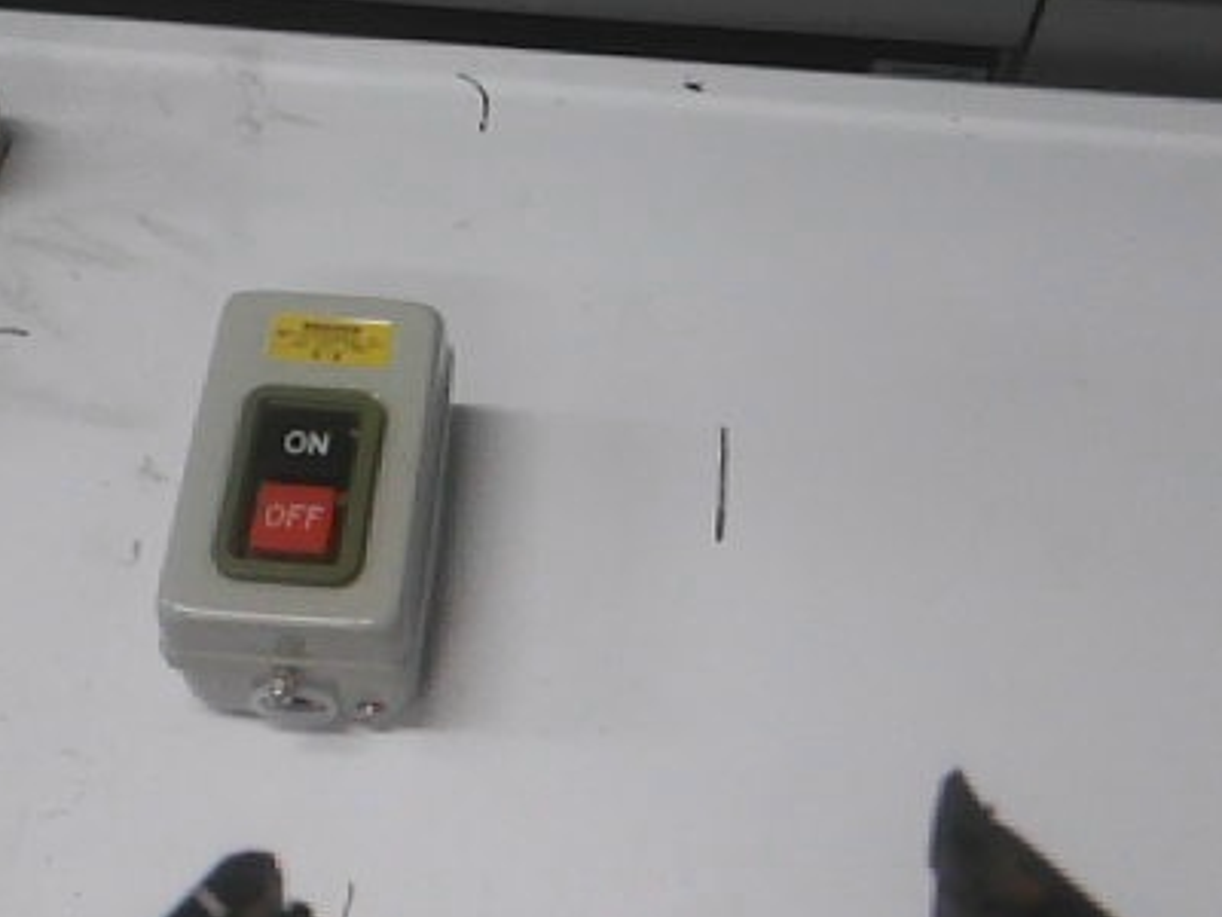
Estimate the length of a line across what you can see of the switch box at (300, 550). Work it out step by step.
Physical size ≈ 10.5 cm
Edges: (280, 721), (331, 296)
Apparent size = √((331 − 280)² + (721 − 296)²) = 428 px
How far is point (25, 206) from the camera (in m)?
0.452
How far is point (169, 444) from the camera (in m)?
0.411
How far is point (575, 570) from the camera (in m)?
0.396
